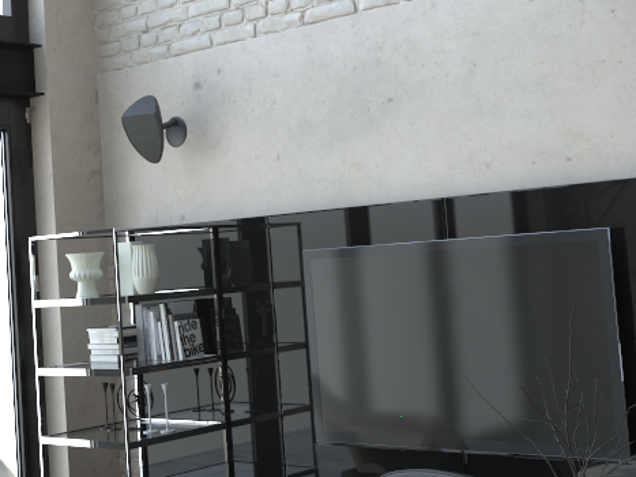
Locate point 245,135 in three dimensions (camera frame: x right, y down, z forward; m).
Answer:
(-0.32, -0.45, 5.26)

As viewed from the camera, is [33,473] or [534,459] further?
[33,473]

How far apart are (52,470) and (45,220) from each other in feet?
3.87

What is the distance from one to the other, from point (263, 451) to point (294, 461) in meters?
0.17

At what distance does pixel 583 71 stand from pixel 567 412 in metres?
1.17

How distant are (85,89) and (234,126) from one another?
96 centimetres

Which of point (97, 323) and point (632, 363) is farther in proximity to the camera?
point (97, 323)

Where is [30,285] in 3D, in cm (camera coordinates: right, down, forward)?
(-136, 22, 566)

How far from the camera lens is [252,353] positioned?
5157 millimetres

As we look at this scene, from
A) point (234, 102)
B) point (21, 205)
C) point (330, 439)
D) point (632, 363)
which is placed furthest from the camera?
point (21, 205)

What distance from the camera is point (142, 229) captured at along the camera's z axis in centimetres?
494

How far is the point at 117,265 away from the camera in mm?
4823

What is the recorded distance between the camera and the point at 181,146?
552 centimetres

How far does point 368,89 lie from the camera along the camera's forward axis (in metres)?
4.84

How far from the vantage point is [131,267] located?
5.17 m

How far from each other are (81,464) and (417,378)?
76.0 inches

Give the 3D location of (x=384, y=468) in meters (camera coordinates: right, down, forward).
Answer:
(0.25, 0.88, 4.74)

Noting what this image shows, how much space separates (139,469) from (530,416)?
2.23 m

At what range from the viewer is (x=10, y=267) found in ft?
18.4

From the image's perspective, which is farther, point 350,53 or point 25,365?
point 25,365

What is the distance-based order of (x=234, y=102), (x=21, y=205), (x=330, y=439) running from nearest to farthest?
(x=330, y=439) → (x=234, y=102) → (x=21, y=205)

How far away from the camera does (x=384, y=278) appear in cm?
463

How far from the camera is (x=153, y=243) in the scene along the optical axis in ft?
18.1
